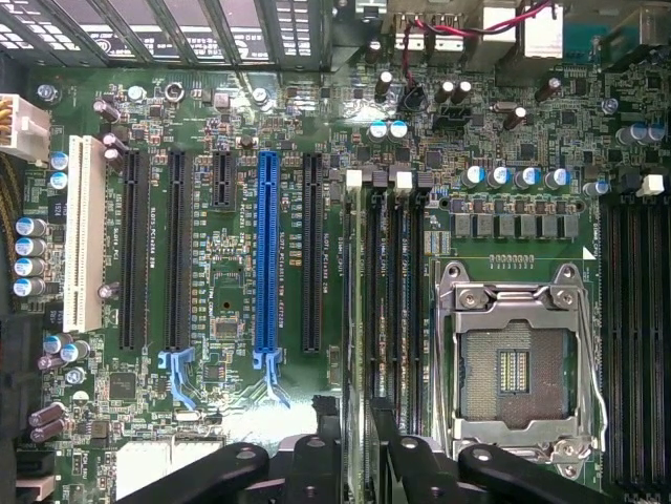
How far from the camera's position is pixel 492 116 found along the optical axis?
0.202 meters

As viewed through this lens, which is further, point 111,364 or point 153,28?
point 111,364

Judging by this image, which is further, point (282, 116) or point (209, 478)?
point (282, 116)

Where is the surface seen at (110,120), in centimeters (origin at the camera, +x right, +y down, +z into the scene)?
(-10.6, -6.5, 19.4)

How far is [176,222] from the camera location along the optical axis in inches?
7.56

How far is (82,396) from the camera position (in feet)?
0.624

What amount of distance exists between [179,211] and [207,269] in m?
0.030

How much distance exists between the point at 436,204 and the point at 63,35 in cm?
17.9

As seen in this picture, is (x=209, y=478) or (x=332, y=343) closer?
(x=209, y=478)

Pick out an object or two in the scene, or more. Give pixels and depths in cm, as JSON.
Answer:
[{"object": "ram", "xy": [356, 315], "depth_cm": 19.5}, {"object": "processor socket", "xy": [514, 361], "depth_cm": 19.5}]

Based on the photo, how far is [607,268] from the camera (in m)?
0.200

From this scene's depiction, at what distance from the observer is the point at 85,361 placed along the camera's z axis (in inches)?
7.52

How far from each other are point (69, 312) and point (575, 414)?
0.771ft

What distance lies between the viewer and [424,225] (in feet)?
0.650

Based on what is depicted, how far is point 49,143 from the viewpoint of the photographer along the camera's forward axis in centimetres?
19.3

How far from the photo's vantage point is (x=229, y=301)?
194 mm

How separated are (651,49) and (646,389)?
0.158 metres

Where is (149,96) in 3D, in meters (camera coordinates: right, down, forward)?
(-0.089, -0.077, 0.197)
